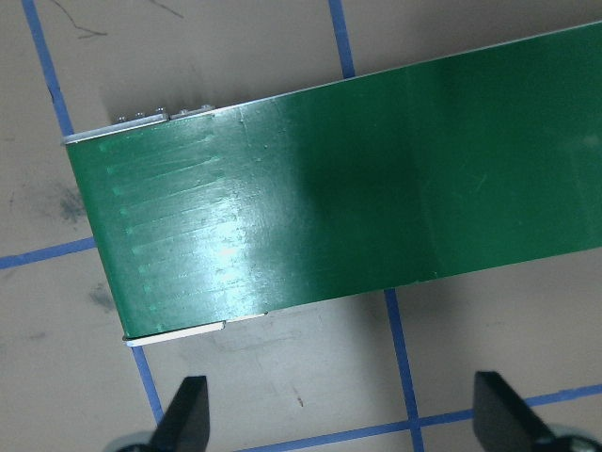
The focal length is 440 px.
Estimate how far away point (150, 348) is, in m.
0.41
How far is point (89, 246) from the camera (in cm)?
38.9
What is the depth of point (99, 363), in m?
0.41
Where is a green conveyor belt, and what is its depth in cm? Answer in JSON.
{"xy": [452, 165], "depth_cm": 30.3}
